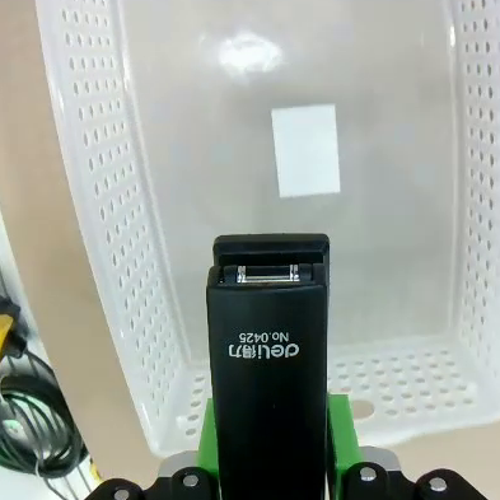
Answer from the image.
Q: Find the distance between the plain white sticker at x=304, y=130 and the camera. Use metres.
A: Approximately 0.247 metres.
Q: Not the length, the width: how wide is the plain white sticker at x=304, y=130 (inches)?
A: Roughly 1.4 inches.
